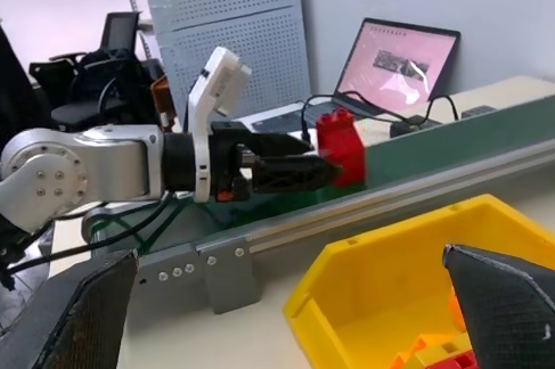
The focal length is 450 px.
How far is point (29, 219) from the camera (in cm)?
33.3
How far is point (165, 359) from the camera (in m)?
0.364
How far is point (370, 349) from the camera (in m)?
0.335
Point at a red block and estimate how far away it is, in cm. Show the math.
Location: (339, 141)
Endpoints: (330, 115), (353, 182)
Apparent size = √((353 − 330)² + (182 − 115)²) = 71 px
Real size ≈ 6.3 cm
Depth = focal length × real size ÷ apparent size = 450 × 6.3 ÷ 71 = 39.9 cm
